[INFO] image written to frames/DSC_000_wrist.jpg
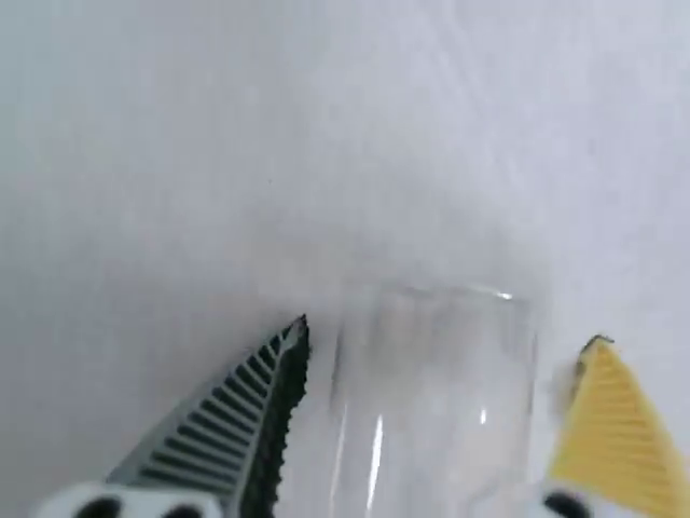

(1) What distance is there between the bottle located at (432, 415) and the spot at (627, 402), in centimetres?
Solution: ~4.3 cm
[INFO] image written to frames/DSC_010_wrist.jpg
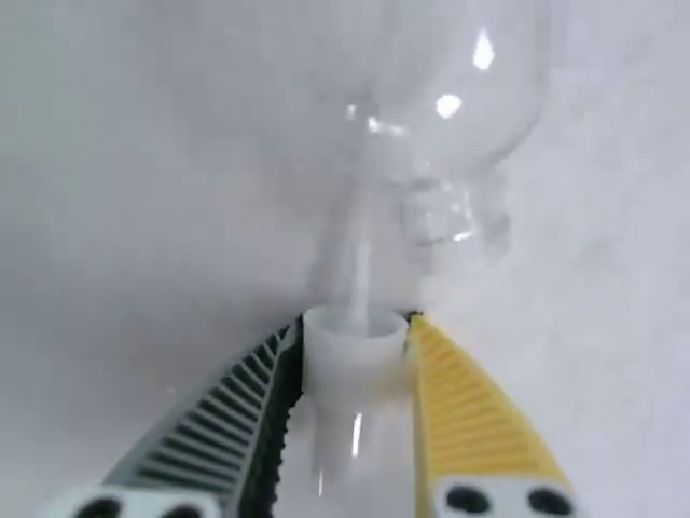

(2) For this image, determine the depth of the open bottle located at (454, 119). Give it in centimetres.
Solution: ~10.2 cm
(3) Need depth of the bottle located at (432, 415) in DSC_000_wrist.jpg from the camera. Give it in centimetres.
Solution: ~12.2 cm
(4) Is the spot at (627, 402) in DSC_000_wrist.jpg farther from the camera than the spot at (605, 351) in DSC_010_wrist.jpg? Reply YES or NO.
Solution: NO
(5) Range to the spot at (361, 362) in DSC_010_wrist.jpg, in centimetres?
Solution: ~10.7 cm
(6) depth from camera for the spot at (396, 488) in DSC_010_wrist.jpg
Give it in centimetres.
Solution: ~13.4 cm
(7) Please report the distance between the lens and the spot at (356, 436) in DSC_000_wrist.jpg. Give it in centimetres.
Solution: ~12.1 cm
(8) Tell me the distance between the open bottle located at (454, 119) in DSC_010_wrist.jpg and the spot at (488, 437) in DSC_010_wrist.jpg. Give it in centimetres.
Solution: ~6.4 cm
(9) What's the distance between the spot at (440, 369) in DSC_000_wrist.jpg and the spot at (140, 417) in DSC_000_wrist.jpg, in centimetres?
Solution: ~7.2 cm
